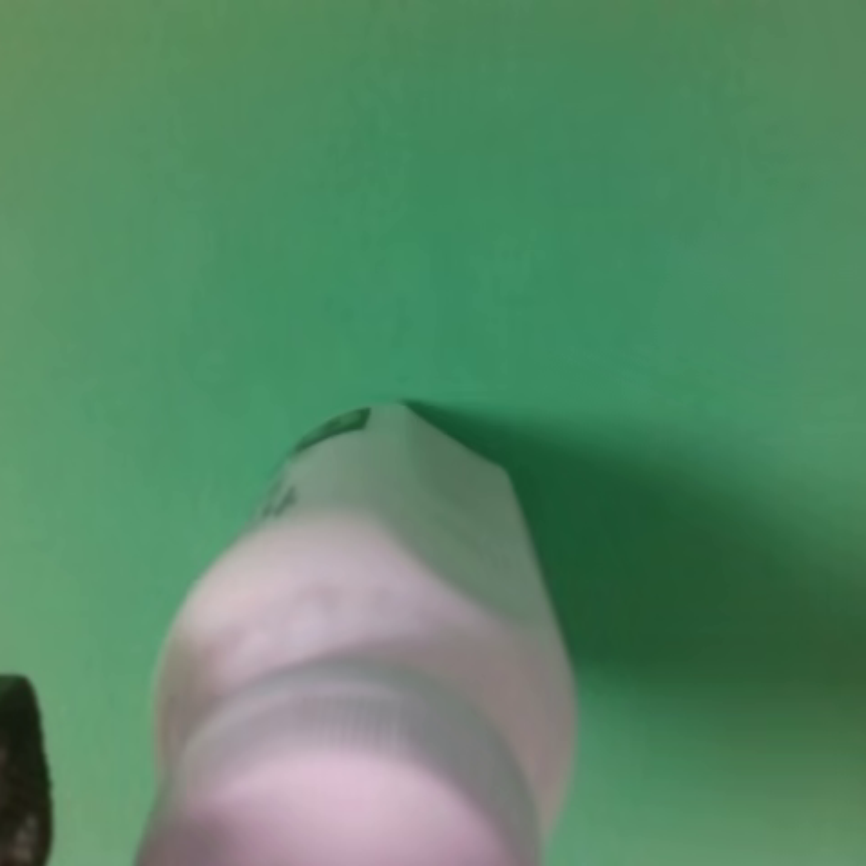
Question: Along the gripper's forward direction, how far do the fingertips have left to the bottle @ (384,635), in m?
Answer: 0.006 meters

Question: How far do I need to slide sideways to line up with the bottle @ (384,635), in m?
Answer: Left 0.008 meters

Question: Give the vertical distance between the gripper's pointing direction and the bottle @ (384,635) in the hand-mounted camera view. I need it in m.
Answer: Up 0.007 meters

